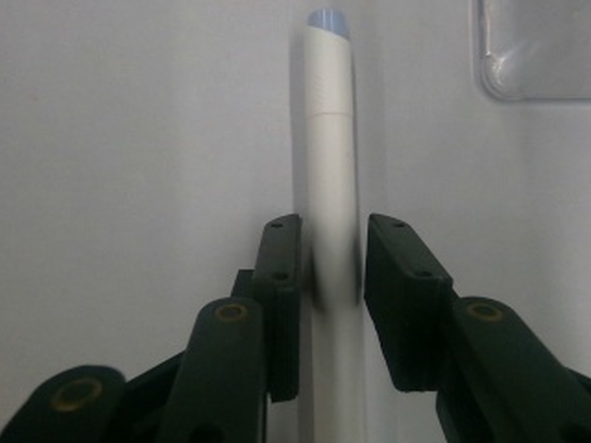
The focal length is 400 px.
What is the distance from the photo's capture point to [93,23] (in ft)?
0.368

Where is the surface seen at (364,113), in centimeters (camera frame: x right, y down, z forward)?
(2.0, -3.1, 11.7)

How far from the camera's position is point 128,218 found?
4.38 inches

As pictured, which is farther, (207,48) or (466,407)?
(207,48)

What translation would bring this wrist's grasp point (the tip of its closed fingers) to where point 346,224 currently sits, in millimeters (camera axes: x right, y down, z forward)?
(6, -6, -7)

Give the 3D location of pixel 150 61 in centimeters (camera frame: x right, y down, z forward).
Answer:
(-4.1, -4.5, 11.3)

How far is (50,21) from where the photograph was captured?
0.365 feet

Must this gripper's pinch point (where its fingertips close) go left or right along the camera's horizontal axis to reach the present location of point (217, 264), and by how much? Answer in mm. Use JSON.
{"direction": "left", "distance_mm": 30}

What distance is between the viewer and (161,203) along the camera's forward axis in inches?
4.42

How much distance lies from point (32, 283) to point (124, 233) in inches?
1.12

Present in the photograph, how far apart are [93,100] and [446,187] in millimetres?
104

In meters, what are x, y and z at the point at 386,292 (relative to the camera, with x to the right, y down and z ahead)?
(0.018, 0.014, 0.078)

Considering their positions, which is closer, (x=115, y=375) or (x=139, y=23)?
(x=115, y=375)

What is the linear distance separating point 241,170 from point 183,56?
1.44 inches

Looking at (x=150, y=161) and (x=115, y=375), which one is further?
(x=150, y=161)

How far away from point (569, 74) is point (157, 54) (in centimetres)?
12.2

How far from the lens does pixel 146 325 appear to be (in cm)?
11.1

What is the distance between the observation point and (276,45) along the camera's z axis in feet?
0.379

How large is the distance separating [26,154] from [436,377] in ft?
0.383

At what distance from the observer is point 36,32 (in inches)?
4.36

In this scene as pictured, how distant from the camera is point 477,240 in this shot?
118 millimetres

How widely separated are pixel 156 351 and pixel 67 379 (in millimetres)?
57

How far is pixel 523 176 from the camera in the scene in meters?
0.120

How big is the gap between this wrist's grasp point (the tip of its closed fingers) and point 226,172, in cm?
3.4

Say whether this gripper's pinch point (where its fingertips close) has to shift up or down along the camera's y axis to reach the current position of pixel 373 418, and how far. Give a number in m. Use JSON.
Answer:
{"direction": "down", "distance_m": 0.050}
